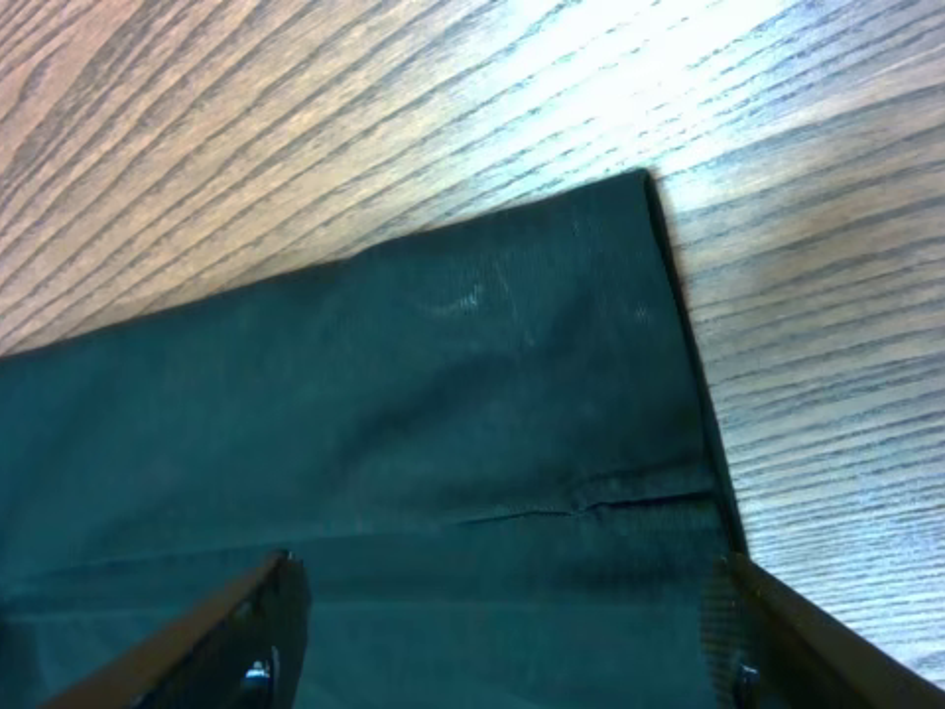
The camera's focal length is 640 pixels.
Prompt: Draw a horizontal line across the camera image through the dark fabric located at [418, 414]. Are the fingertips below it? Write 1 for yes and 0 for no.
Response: 1.

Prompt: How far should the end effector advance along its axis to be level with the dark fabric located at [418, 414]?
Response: Roughly 12 cm ahead of the tips.

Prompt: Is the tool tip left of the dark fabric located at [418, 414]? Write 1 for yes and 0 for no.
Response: 0

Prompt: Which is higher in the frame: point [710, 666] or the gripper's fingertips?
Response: In the frame, the gripper's fingertips appear higher than point [710, 666].

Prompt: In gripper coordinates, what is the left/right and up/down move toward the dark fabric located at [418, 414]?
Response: Go 3 cm left and 4 cm down.

